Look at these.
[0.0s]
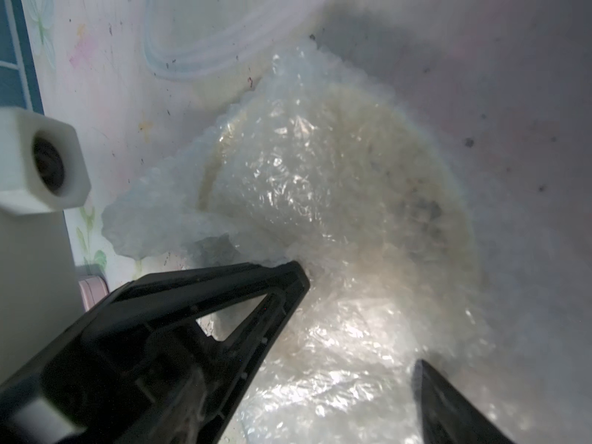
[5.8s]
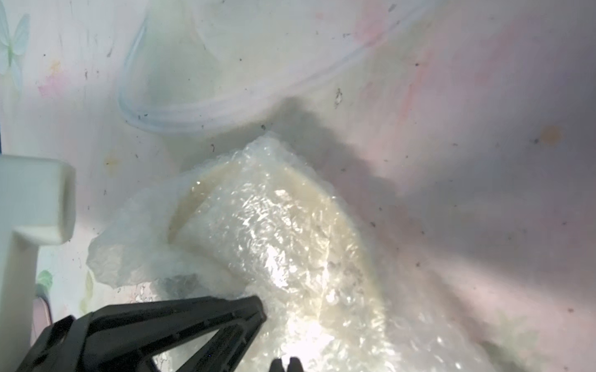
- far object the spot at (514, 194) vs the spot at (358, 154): spot at (358, 154)
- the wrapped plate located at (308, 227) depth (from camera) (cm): 14.0
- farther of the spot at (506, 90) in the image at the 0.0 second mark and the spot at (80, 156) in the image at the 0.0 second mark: spot at (80, 156) in the image at the 0.0 second mark
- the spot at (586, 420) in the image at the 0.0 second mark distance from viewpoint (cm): 8.1
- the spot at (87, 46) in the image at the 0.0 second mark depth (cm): 24.4
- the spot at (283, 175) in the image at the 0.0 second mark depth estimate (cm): 11.3
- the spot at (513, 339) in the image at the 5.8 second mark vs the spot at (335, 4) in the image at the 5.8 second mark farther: spot at (335, 4) in the image at the 5.8 second mark
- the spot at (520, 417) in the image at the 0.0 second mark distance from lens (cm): 9.1
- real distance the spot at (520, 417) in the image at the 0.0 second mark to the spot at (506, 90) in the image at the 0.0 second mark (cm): 11.0
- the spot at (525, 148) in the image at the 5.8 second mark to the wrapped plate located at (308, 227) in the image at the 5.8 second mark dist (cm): 9.1
